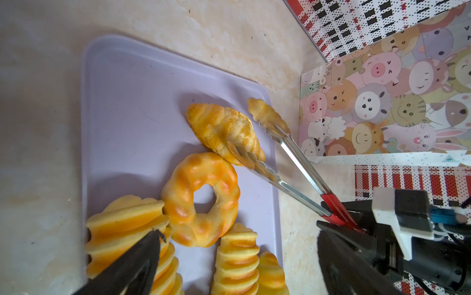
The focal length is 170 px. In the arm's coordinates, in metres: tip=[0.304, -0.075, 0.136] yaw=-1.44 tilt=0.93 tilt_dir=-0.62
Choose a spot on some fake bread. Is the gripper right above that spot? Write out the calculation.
Fake bread: at (219, 122)
Going straight down, the gripper lands at: (170, 212)
Gap right in the image: about 0.045 m
Gap up in the image: about 0.093 m
Image right, in the arm's axes = (cos(yaw), sin(yaw)) = (cos(-1.44), sin(-1.44)) = (0.130, -0.991)
Image up, in the arm's axes = (-sin(yaw), cos(yaw)) = (0.991, 0.130)
Move = gap right * image right + gap up * image up = 0.045 * (0.130, -0.991) + 0.093 * (0.991, 0.130) = (0.098, -0.033) m
New position = tip + move = (0.304, -0.075) + (0.098, -0.033) = (0.402, -0.108) m
Distance to move = sqrt(0.098^2 + (-0.033)^2) = 0.103 m
Lined up (within 0.02 m)? 0.103 >= 0.02, so no
